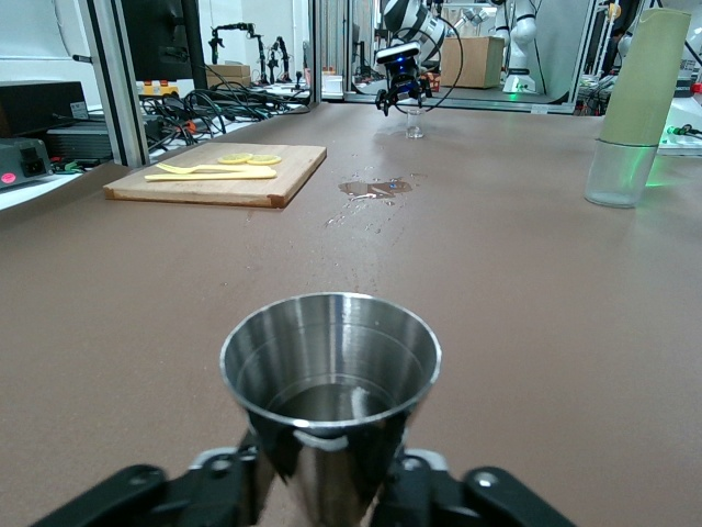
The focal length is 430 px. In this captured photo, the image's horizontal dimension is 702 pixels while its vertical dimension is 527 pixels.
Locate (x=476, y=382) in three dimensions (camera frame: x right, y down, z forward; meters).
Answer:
(0.073, 0.069, 0.256)

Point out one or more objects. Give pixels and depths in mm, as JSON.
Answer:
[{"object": "conical steel cup", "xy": [329, 373], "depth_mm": 117}]

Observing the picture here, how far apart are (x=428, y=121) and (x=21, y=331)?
4.094 ft

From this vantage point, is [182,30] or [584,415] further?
[182,30]

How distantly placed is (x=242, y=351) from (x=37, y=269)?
1.209 ft

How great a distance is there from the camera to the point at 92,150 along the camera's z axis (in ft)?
2.303

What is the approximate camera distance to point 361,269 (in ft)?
1.265

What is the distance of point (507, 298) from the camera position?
34.8 cm

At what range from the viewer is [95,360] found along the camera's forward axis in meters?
0.263

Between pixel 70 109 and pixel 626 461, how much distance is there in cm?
91.4

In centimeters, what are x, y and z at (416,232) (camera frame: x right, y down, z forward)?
(6.8, -4.0, 47.5)

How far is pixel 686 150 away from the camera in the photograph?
0.923 metres

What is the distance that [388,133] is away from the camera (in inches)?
42.66

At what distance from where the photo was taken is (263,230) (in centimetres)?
46.5

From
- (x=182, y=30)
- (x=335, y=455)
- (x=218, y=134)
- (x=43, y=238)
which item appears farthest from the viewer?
(x=182, y=30)

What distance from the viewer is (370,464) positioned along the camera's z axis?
0.088 meters

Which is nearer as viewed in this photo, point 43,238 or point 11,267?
point 11,267

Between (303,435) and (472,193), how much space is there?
58.5 cm
